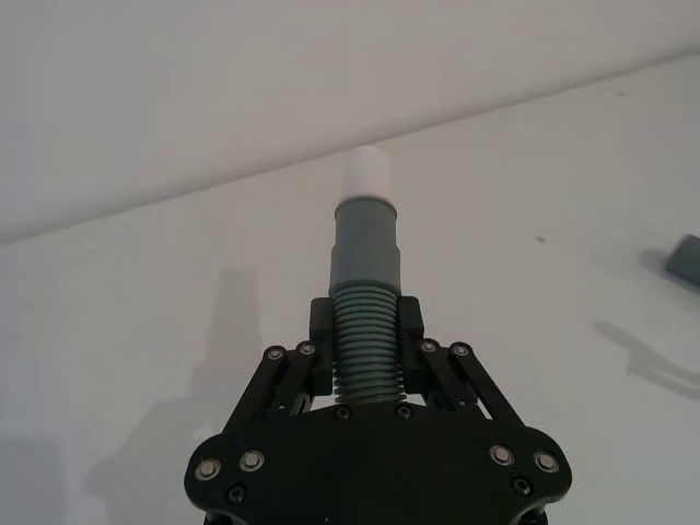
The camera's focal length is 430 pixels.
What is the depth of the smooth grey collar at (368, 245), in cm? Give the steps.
Actual size ≈ 2.5 cm
Endpoints: (334, 245), (396, 245)
Size in the image = 396 - 334 = 62 px
Distance = focal length * actual size / size in the image = 430 * 2.5 / 62 = 17.3 cm
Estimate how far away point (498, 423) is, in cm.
11.0
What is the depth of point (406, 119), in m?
0.382
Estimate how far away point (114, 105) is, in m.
0.248
